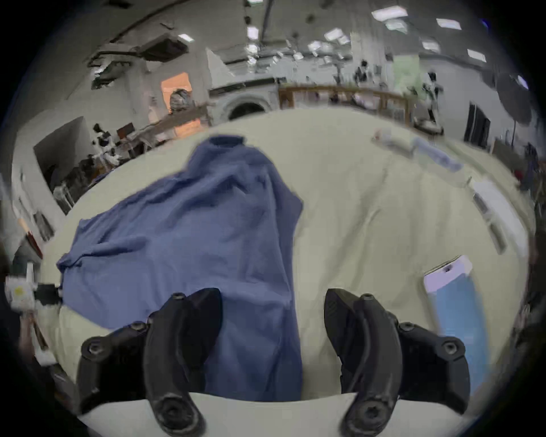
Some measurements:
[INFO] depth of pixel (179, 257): 7 in.
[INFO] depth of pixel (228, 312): 5 in.
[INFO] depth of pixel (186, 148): 21 in.
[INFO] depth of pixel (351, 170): 9 in.
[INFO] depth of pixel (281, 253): 6 in.
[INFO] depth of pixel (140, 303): 5 in.
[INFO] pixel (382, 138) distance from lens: 12 in.
